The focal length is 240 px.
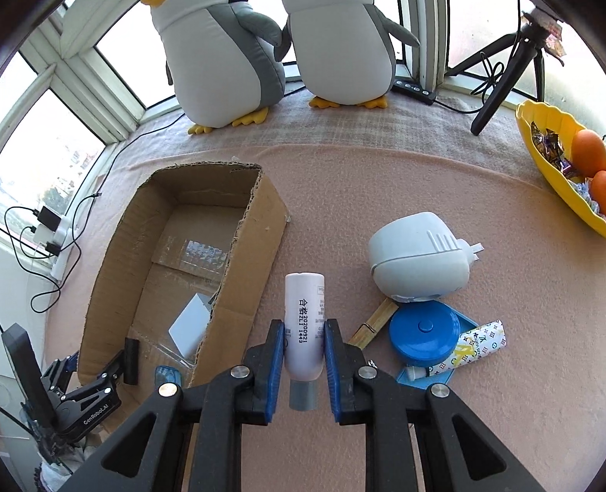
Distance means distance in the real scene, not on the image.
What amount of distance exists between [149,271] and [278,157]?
7.97 inches

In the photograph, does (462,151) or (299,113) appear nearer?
(462,151)

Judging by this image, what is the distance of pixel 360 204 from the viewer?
0.210 m

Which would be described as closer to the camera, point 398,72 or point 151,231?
point 151,231

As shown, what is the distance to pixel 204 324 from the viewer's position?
6.51 inches

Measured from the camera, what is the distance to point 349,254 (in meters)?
0.193

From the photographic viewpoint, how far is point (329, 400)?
5.84 inches

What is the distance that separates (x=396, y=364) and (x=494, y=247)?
0.439ft

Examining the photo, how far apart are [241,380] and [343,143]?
0.828 ft

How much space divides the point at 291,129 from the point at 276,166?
0.069 metres

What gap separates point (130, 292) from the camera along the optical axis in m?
0.220

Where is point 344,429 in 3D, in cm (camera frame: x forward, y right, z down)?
(13.5, 3.1, 13.3)

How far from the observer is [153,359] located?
0.620 ft

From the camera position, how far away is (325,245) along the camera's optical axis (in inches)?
7.93

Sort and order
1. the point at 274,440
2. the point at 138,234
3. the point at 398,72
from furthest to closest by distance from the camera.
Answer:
the point at 398,72, the point at 138,234, the point at 274,440

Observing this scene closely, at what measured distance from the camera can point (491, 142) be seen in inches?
8.18

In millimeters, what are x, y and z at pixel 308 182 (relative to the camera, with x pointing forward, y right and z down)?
(235, 5, -64)

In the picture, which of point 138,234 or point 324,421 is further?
point 138,234

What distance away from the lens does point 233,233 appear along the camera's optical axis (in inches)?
8.77

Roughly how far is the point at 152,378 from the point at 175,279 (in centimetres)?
10.9

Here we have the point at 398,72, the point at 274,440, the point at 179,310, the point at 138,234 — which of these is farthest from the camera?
the point at 398,72

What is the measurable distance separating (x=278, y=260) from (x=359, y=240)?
7.1cm

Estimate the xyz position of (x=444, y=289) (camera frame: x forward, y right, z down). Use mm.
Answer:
(127, 87, 25)
